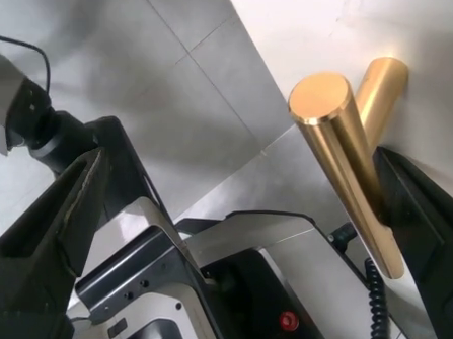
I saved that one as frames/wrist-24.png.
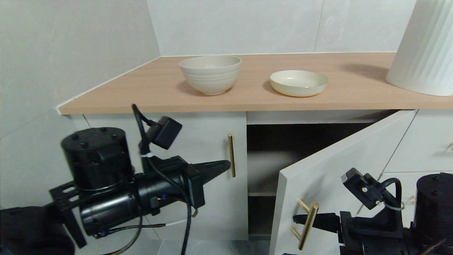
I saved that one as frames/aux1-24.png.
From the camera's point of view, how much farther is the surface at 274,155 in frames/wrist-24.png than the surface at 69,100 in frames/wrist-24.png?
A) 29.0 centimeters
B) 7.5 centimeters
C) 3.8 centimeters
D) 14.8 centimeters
A)
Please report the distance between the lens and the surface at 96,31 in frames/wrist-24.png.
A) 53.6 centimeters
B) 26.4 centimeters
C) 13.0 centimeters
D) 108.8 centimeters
A)
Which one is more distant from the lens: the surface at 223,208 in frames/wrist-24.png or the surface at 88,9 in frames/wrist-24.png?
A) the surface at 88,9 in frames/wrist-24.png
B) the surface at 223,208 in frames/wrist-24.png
B)
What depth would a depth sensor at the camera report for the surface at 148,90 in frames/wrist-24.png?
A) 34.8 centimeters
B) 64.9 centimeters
B)
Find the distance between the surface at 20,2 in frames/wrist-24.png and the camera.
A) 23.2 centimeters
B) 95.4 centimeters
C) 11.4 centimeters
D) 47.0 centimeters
D)
